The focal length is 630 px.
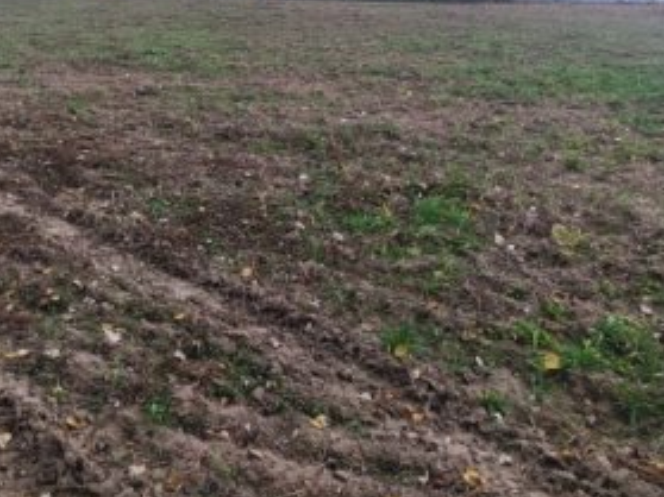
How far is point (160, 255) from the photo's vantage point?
505 centimetres

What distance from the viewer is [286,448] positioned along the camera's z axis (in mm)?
3393

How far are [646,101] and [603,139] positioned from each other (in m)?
3.01

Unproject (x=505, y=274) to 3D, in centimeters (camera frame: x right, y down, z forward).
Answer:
(125, 15, 526)

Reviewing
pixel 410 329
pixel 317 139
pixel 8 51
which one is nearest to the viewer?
pixel 410 329

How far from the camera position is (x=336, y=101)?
1043 centimetres

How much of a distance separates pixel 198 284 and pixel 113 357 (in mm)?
1036

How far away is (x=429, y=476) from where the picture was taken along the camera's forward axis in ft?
11.1

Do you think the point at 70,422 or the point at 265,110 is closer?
the point at 70,422

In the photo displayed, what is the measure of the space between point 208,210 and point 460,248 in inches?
87.7

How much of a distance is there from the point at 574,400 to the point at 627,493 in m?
0.65

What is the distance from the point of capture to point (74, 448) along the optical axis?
3176 millimetres

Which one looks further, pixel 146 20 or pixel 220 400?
pixel 146 20

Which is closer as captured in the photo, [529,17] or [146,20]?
[146,20]

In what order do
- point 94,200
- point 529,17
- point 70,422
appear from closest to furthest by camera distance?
1. point 70,422
2. point 94,200
3. point 529,17

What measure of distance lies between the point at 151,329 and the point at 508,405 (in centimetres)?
216

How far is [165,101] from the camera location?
9.76m

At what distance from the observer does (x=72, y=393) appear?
11.5ft

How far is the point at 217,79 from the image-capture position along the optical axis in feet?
38.4

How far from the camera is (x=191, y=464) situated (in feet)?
10.5

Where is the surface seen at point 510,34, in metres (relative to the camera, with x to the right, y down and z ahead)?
(5.54, -7.02, 21.03)

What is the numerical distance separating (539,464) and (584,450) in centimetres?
28

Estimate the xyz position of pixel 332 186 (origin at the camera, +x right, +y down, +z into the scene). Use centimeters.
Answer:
(-5, -67, 662)
